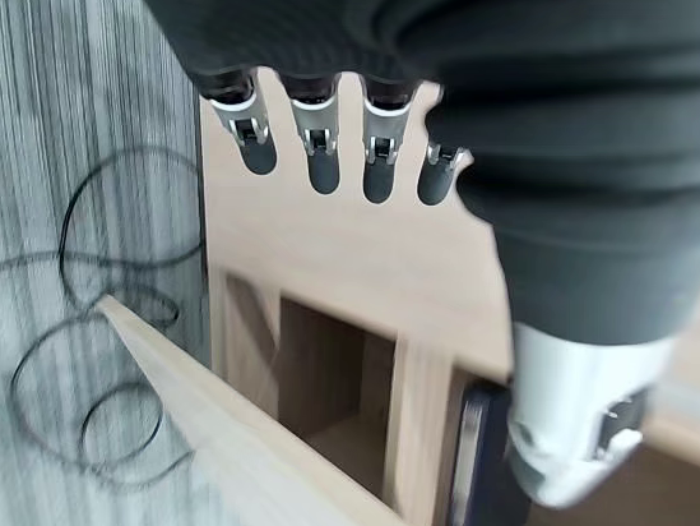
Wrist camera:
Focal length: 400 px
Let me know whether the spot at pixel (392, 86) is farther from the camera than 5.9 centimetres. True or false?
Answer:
true
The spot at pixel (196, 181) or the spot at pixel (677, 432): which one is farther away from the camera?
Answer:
the spot at pixel (196, 181)
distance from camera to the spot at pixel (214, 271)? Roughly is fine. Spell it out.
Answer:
sixty-eight centimetres
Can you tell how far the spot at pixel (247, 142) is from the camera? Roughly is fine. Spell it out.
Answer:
seventeen centimetres
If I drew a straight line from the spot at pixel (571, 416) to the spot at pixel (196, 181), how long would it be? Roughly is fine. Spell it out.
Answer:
seventy-one centimetres
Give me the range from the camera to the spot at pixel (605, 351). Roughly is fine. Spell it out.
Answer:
six centimetres
